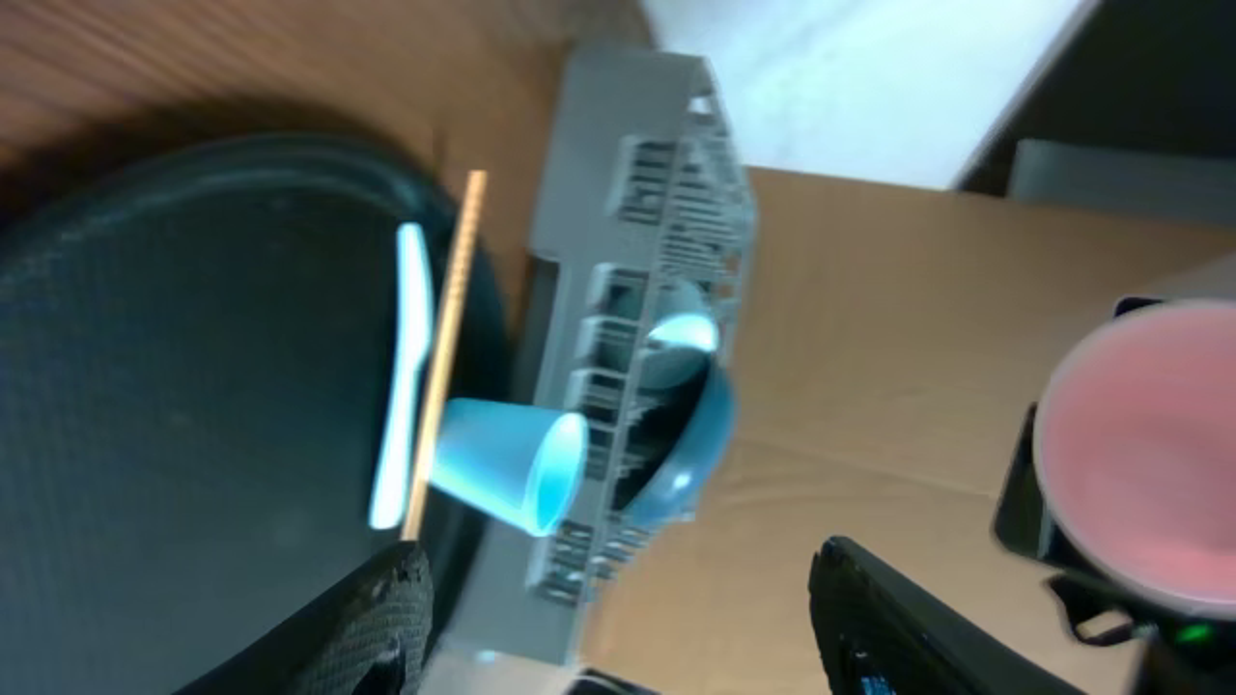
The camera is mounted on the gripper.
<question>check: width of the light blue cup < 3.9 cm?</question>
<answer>no</answer>
